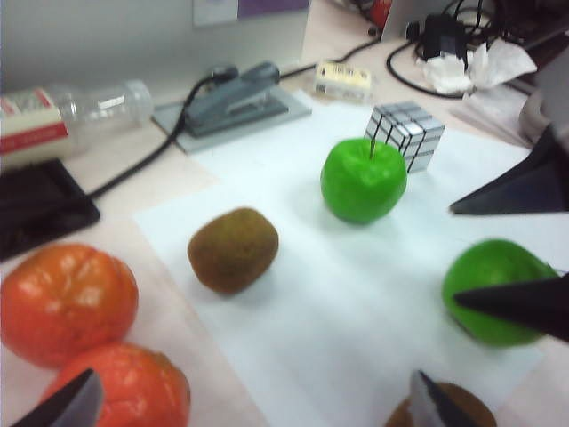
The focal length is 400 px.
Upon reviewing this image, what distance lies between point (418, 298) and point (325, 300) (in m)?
0.081

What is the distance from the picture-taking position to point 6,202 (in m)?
0.331

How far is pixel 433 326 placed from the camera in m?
0.325

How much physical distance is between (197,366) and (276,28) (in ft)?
1.428

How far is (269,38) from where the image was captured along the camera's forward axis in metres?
0.536

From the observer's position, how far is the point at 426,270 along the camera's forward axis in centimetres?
36.4

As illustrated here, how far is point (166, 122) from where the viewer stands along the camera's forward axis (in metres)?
0.454

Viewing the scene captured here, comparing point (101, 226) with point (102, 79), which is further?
point (102, 79)

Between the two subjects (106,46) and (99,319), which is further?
(106,46)

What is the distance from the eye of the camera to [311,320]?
0.311 m

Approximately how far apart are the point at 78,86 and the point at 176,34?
11.8cm

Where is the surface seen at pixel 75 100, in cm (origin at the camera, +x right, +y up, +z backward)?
(-20.0, 10.5, -37.5)

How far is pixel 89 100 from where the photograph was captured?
0.388 meters

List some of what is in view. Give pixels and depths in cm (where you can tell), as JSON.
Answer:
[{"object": "stapler", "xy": [236, 93], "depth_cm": 44.8}, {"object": "white sheet", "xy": [356, 294], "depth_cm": 33.5}, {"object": "apple", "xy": [363, 180], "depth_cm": 34.4}, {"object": "silver mirror cube", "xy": [407, 134]}, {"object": "kiwi", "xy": [232, 249], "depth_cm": 28.8}, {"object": "orange ball", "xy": [67, 302], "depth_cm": 22.1}]

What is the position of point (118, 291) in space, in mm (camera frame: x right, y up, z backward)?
(-102, -45, -238)

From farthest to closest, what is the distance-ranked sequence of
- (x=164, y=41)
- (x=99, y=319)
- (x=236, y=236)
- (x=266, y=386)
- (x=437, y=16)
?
1. (x=437, y=16)
2. (x=164, y=41)
3. (x=236, y=236)
4. (x=266, y=386)
5. (x=99, y=319)

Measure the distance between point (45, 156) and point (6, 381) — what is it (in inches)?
7.87

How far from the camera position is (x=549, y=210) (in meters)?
0.277
